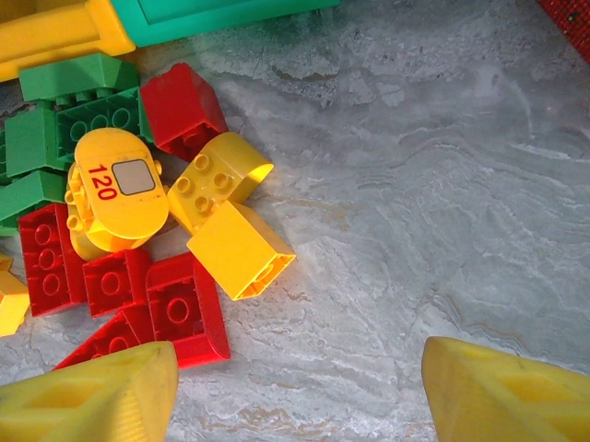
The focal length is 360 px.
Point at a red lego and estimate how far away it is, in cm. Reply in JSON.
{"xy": [52, 261], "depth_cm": 22.0}
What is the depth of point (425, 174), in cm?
18.2
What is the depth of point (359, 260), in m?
0.186
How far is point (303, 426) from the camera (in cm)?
18.4
